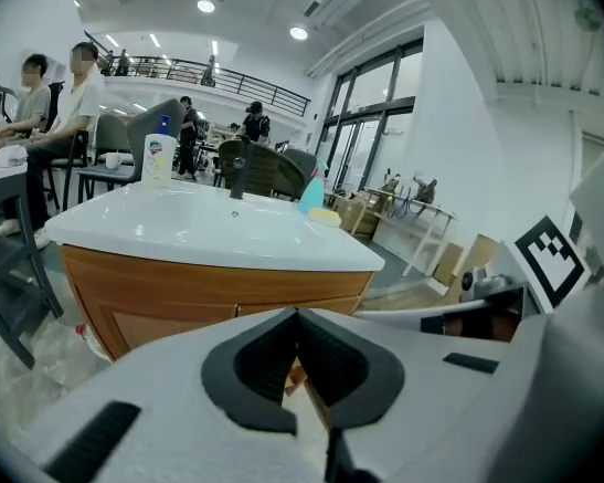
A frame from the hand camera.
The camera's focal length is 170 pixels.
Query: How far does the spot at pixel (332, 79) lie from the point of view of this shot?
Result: About 4.1 m from the camera.
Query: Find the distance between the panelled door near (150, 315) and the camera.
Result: Around 0.2 m.
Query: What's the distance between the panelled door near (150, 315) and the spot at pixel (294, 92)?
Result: Around 7.2 m.
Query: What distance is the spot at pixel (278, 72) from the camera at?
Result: 4.2 m from the camera.
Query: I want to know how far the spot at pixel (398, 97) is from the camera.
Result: Somewhere near 2.5 m.
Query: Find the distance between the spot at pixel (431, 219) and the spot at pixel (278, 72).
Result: Just about 6.7 m.
